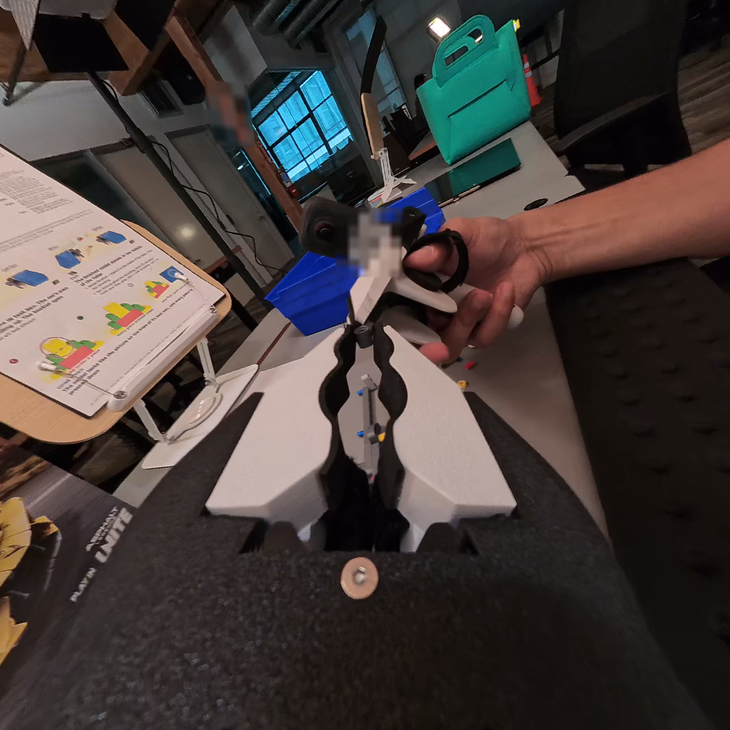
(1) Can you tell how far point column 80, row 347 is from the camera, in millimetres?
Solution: 399 mm
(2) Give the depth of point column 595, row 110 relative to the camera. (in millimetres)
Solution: 889 mm
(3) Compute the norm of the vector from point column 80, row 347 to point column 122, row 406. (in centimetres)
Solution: 9.6 cm
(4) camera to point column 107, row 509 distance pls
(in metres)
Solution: 0.370 m
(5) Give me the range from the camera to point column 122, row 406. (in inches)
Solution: 15.5 in
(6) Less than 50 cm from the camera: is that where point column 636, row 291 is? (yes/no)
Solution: yes
